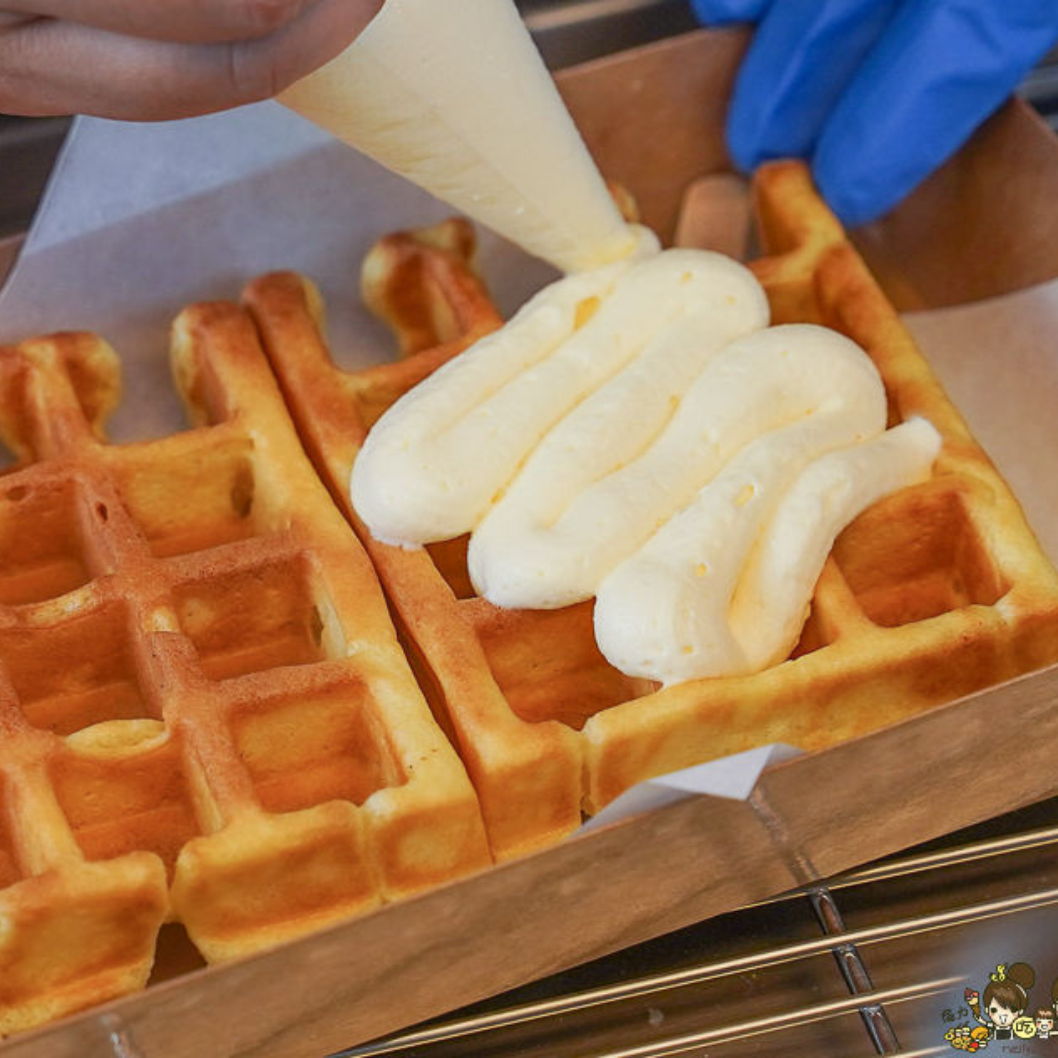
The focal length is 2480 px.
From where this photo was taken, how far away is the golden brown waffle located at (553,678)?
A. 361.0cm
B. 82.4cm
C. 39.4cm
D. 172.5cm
C
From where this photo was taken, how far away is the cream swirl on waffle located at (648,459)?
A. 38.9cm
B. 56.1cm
A
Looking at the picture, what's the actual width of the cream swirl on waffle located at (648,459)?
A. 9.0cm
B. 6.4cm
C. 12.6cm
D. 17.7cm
A
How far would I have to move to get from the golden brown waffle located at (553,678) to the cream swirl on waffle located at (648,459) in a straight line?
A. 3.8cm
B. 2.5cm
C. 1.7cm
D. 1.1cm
A
